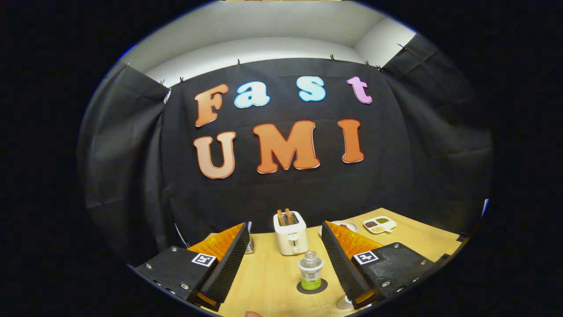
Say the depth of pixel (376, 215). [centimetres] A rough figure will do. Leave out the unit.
69

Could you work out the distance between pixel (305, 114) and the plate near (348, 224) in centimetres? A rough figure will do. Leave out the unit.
77

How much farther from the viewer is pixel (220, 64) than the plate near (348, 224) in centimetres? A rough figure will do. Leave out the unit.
30

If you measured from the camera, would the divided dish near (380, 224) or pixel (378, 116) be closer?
divided dish near (380, 224)

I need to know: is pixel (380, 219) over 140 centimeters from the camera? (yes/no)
no

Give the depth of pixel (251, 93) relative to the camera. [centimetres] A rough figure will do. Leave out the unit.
84

